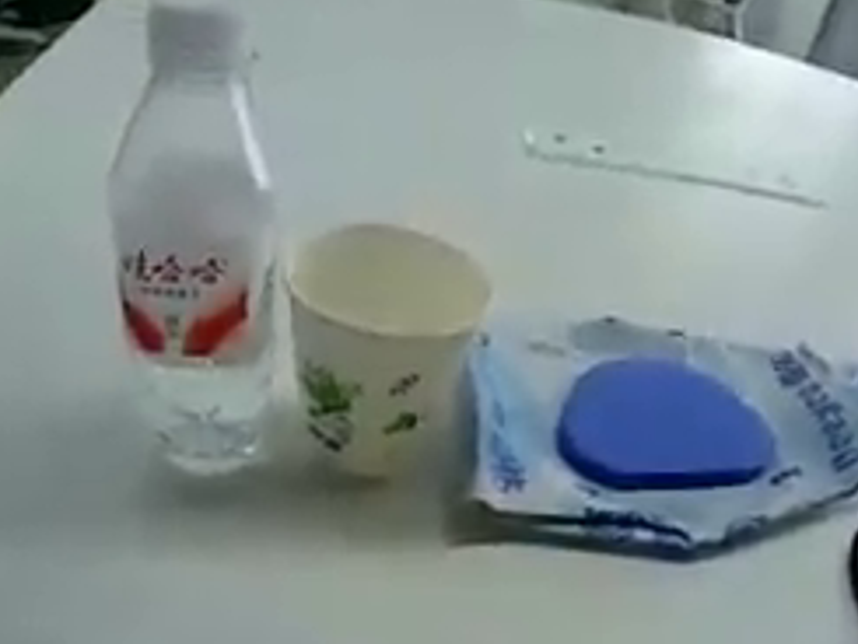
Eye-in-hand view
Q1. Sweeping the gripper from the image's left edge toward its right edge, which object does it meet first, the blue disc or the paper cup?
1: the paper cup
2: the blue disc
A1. 1

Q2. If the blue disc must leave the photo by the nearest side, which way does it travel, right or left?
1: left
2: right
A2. 2

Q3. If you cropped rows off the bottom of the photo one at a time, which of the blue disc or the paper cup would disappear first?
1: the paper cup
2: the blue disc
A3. 2

